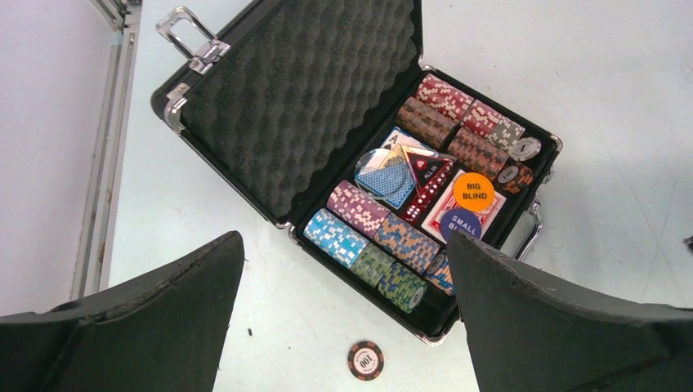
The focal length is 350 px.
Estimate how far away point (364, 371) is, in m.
0.38
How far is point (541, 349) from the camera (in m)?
0.08
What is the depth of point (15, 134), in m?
0.41
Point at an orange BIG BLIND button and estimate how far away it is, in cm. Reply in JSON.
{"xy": [472, 191], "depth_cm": 41.9}
